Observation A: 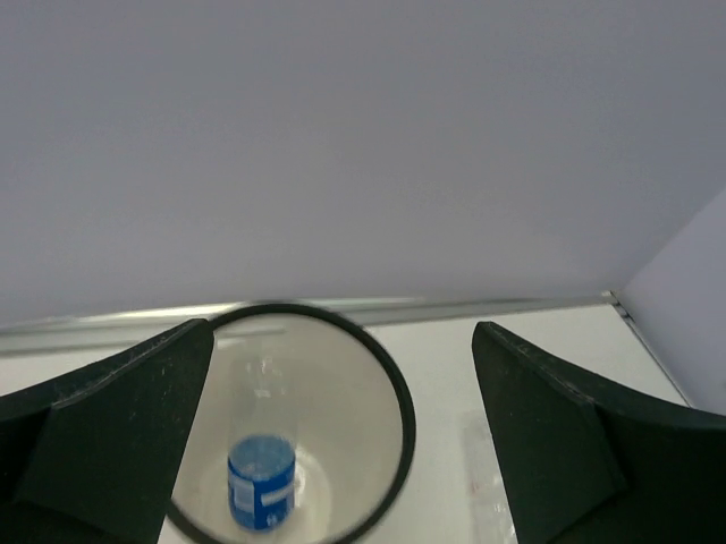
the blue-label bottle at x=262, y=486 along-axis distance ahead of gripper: 10 millimetres
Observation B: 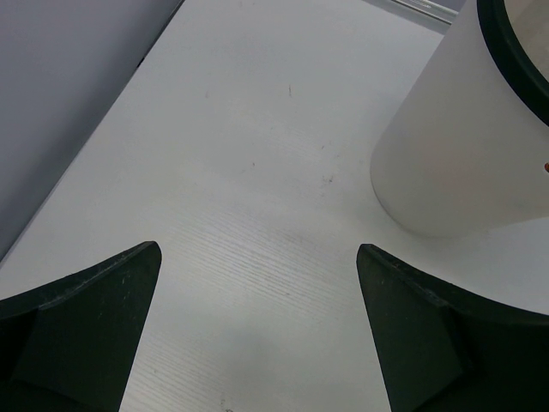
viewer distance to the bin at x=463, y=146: 228 millimetres
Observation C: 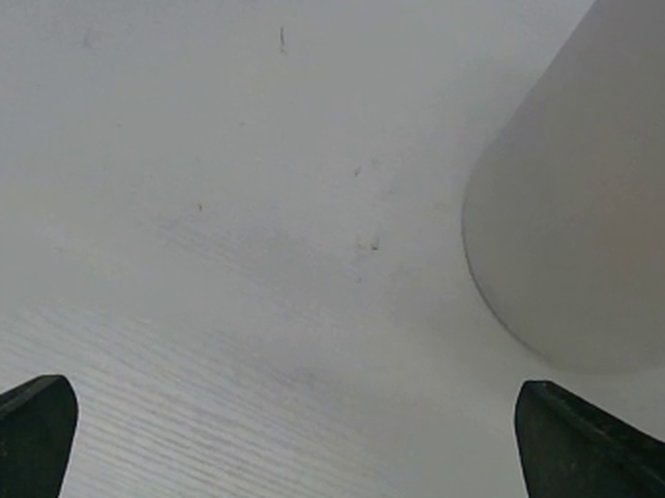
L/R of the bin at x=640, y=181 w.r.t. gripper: Right
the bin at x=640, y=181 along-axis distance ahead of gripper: 115 millimetres
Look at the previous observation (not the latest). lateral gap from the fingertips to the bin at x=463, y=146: 137 millimetres right
